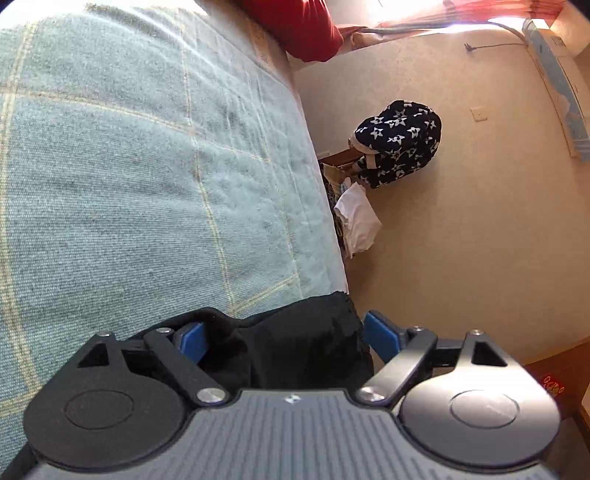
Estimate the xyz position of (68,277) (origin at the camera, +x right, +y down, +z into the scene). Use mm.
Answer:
(-106, 14, 97)

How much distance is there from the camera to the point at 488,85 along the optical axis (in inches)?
42.07

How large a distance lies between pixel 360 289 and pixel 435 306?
1.423 feet

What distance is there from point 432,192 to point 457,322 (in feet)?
2.375

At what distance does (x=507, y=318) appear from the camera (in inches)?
46.02

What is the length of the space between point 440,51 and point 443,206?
0.968 meters

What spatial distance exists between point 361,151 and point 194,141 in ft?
3.034

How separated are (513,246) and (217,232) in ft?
5.160

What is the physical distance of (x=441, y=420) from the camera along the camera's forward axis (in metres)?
0.044

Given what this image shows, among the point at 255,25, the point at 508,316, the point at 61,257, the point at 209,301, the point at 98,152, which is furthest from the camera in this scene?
the point at 508,316

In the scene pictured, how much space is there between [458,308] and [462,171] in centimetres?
74.1

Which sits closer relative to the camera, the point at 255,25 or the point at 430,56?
the point at 255,25

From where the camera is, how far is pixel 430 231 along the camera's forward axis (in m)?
1.305

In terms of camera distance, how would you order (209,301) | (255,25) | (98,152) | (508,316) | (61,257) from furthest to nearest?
(508,316)
(255,25)
(209,301)
(98,152)
(61,257)

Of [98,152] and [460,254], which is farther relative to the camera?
[460,254]

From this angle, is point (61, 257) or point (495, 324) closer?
point (61, 257)

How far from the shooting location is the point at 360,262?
1.450 m

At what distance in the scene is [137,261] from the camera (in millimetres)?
140

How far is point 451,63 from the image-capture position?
3.700ft

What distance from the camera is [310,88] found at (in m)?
1.465

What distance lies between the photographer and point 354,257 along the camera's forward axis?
1464 millimetres

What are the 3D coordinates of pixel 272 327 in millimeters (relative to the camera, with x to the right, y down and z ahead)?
(-15, 62, 210)

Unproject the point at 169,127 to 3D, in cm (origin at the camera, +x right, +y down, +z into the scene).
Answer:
(-9.5, -9.4, 18.3)
